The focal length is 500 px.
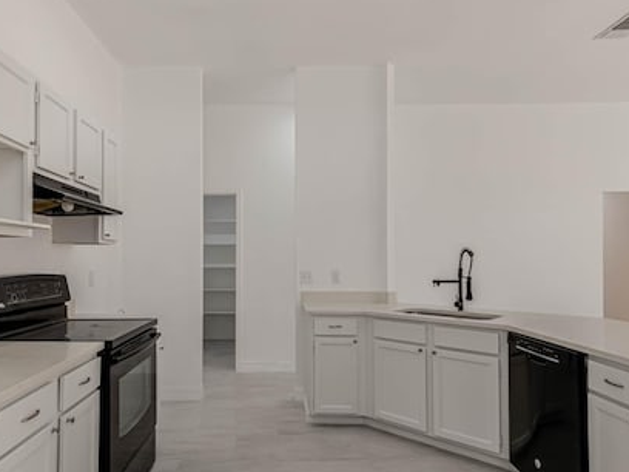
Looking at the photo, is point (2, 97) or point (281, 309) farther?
point (281, 309)

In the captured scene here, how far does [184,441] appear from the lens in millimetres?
3360

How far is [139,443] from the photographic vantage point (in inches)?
102

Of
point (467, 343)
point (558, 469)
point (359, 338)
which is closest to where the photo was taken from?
point (558, 469)

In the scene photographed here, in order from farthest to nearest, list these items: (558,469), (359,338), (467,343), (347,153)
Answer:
(347,153), (359,338), (467,343), (558,469)

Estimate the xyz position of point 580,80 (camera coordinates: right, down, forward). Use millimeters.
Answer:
(2544, -1490, 5066)

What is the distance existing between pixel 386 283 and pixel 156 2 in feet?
9.35

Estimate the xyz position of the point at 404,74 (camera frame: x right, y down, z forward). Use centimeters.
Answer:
(83, -151, 479)

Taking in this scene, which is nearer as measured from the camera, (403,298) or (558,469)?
(558,469)

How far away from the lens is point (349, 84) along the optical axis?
4566 millimetres

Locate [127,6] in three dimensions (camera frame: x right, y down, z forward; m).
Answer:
(-1.30, -1.58, 3.37)

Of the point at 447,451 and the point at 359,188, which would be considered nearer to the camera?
the point at 447,451

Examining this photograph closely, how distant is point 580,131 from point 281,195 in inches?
134

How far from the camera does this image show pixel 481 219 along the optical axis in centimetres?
574

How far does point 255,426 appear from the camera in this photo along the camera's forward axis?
375 centimetres

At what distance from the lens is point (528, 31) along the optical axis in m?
3.93

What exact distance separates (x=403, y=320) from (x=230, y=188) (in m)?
2.84

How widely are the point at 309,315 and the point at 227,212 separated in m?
3.44

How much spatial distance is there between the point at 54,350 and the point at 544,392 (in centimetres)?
234

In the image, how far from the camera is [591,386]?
2.28 meters

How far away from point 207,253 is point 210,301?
721mm

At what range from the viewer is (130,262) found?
14.2 feet

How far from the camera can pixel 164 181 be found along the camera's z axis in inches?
173
